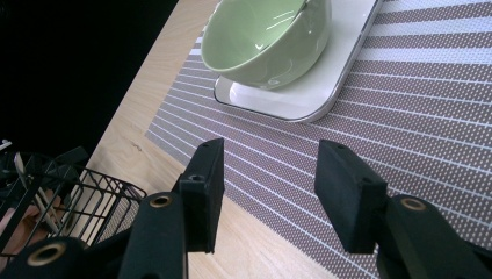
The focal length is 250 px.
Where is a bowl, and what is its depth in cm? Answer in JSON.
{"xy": [265, 35], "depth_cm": 26.6}
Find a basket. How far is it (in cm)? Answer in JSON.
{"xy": [64, 200], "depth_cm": 48.5}
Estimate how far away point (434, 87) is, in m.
0.16
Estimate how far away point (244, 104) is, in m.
0.27
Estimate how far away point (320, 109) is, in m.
0.19
